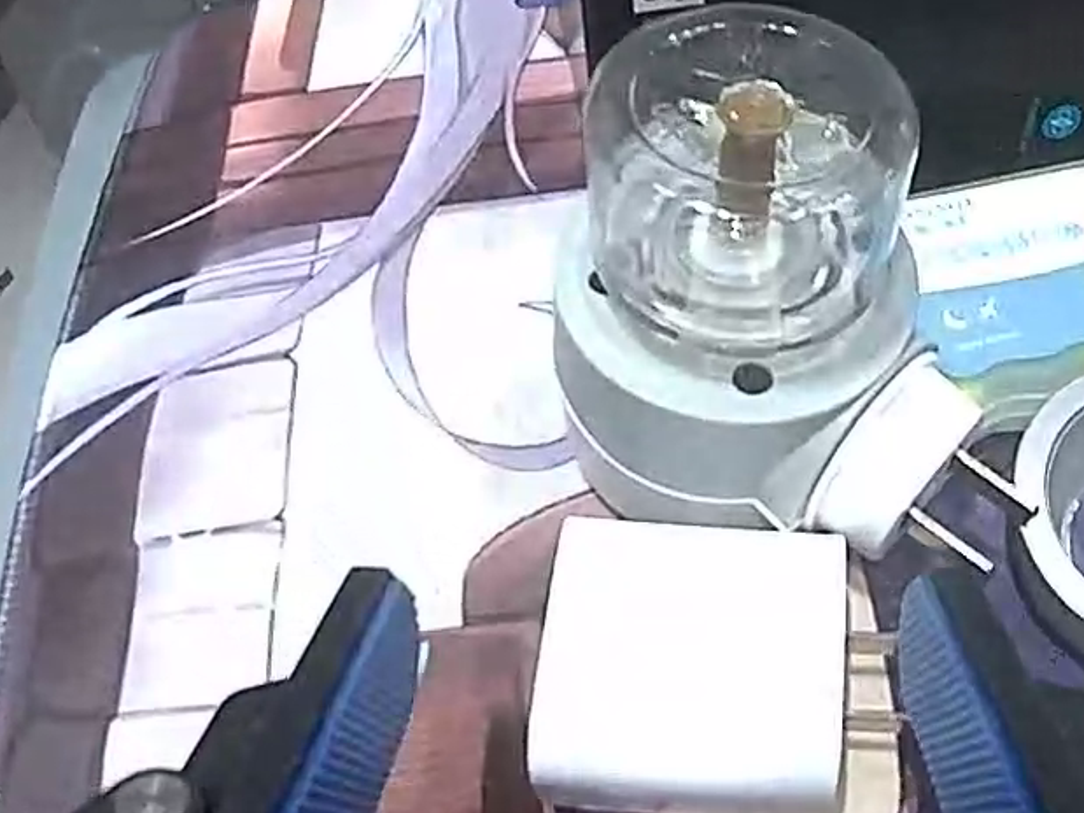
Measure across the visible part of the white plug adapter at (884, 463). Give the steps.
True size ≈ 2.9 cm
Opposite edges: (832, 533), (948, 381)
Size in the image = sqrt((948 - 832)^2 + (533 - 381)^2) = 191 px
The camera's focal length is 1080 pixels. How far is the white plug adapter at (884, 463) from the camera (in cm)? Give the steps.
Depth = focal length * true size / size in the image = 1080 * 2.9 / 191 = 16.4 cm
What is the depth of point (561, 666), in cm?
13.9
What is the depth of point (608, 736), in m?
0.134
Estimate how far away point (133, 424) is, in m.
0.201
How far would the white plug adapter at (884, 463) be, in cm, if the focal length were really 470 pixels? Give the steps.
Depth = focal length * true size / size in the image = 470 * 2.9 / 191 = 7.1 cm
